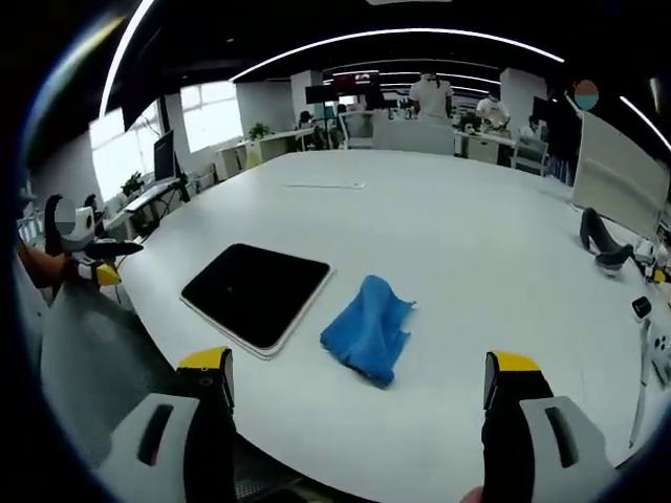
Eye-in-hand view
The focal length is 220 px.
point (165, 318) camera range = 25 cm
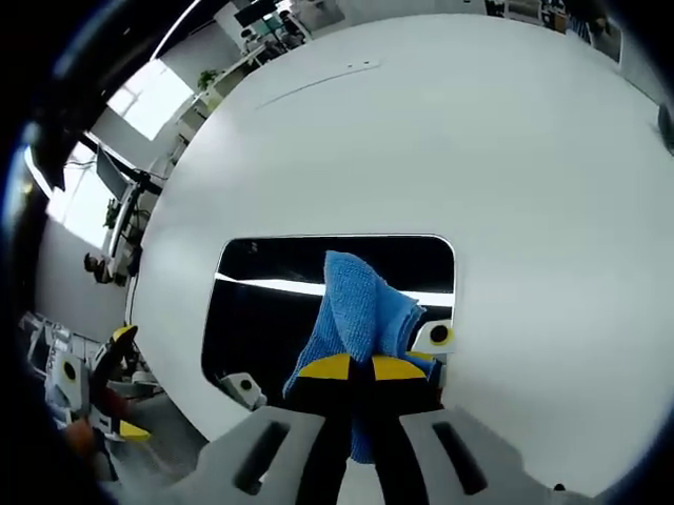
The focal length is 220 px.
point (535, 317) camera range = 10 cm
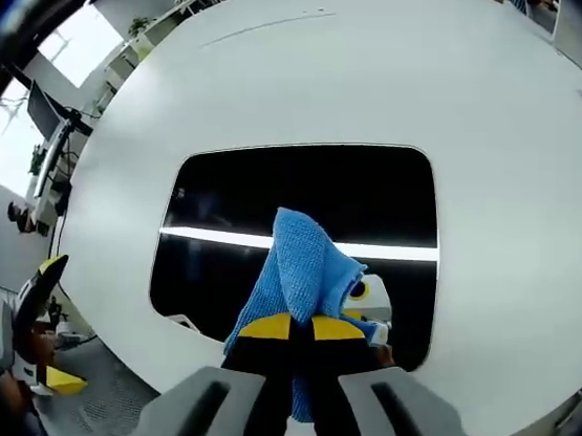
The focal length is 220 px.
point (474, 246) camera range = 11 cm
